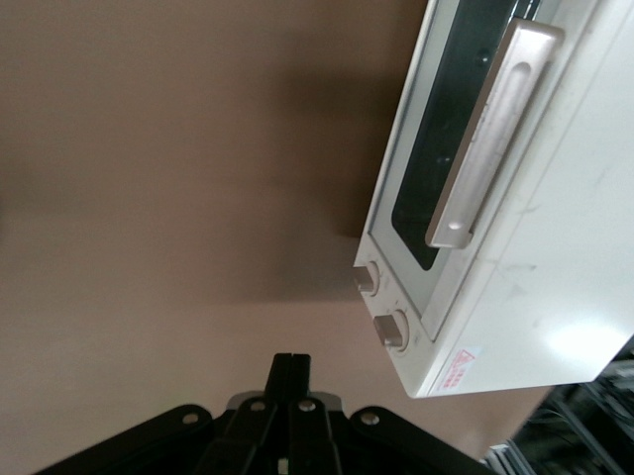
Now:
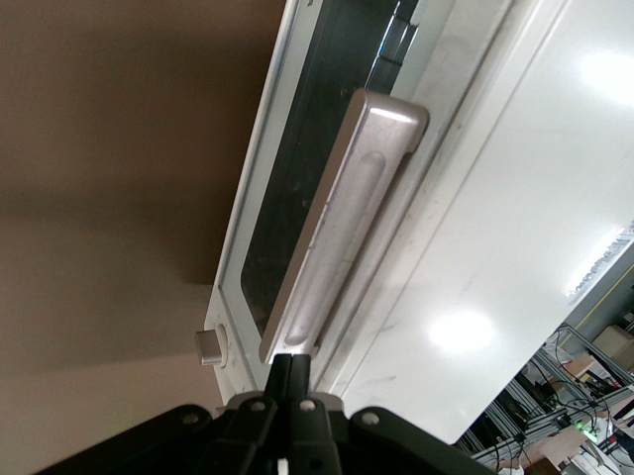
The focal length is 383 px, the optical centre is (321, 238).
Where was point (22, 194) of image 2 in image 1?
[237, 155]
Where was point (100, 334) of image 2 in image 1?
[273, 275]
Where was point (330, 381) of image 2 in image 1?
[483, 259]
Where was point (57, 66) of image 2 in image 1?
[269, 60]
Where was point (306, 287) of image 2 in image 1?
[467, 175]
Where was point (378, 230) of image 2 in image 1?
[524, 126]
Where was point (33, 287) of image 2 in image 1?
[234, 230]
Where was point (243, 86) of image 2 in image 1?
[391, 64]
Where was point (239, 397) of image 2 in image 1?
on the gripper
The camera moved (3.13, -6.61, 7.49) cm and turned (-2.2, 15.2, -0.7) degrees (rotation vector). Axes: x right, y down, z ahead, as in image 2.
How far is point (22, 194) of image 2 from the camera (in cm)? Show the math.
Same point in image 1: (237, 155)
Lens distortion: small
Corrected for the turn = (237, 155) rotated by (2.2, -15.2, 0.7) degrees = (121, 128)
Parallax in x = 121 - 22 = 99 px
Pixels from centre = 121 - 321 = -200 px
Depth = (focal length * move right - pixels from centre * move ahead) / parallax = (383 * 3.13 - (-200) * 7.49) / 99 = (1198.79 - (-1498)) / 99 = 2696.79 / 99 = 27.2 cm
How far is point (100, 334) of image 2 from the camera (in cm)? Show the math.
Same point in image 1: (273, 275)
Lens distortion: small
Corrected for the turn = (273, 275) rotated by (2.2, -15.2, 0.7) degrees = (163, 261)
Parallax in y = 261 - 334 = -73 px
Pixels from centre = 261 - 238 = 23 px
Depth = (focal length * move down - pixels from centre * move ahead) / parallax = (383 * (-6.61) - 23 * 7.49) / (-73) = (-2531.63 - 172.27) / (-73) = -2703.9 / (-73) = 37.0 cm
